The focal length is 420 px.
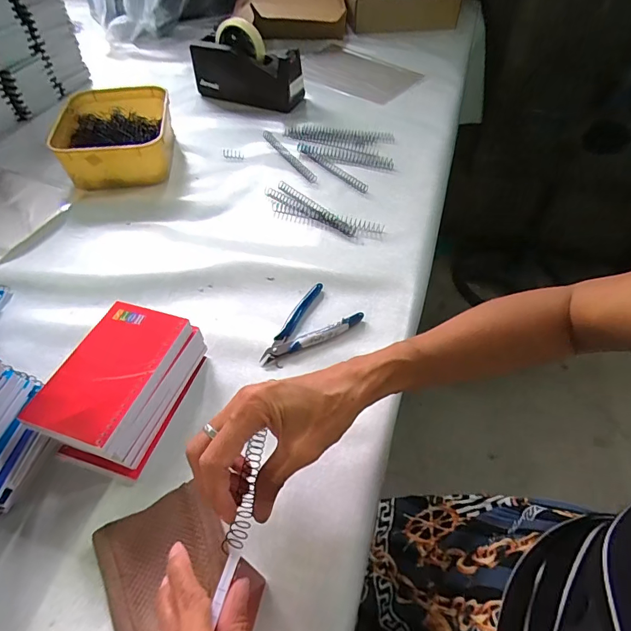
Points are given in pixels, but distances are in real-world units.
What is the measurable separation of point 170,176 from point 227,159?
0.10 meters

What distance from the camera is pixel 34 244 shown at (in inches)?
21.74

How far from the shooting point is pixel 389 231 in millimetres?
560

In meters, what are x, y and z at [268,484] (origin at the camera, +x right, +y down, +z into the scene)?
(-0.031, 0.111, 0.274)

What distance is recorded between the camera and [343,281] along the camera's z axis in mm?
502

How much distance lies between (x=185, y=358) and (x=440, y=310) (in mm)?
1393

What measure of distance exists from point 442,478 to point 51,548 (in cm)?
110.6

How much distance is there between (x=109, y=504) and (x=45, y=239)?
0.39 meters

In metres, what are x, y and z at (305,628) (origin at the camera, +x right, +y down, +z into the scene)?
(-0.007, 0.215, 0.287)

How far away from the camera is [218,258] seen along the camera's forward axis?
1.758ft

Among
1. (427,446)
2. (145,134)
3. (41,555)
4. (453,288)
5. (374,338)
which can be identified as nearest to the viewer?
(41,555)

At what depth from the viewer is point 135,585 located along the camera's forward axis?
291mm

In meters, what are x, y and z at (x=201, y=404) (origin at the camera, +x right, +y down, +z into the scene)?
(-0.111, 0.086, 0.406)

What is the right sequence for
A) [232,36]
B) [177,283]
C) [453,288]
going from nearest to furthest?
[177,283], [232,36], [453,288]

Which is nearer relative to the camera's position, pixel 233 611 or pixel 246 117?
pixel 233 611

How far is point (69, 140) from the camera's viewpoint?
2.042ft

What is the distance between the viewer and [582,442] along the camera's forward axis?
126.8 centimetres

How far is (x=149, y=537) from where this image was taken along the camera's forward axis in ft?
1.02

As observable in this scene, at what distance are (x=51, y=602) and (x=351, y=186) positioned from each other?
578 mm

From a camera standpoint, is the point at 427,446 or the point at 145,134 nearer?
the point at 145,134

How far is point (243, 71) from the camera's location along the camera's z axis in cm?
78.4

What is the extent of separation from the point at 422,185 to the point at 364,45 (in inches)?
24.62

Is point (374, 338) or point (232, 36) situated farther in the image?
point (232, 36)
